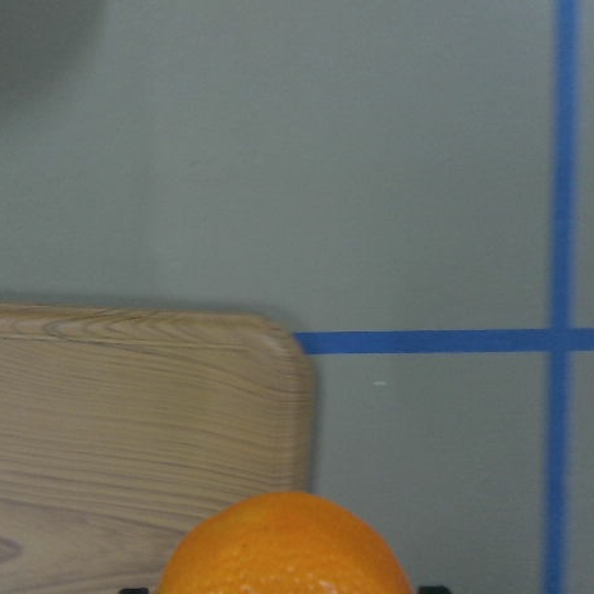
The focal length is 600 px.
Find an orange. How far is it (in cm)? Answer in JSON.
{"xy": [280, 542], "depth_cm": 14.6}
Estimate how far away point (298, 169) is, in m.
0.27
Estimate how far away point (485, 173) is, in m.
0.27
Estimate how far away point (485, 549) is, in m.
0.27
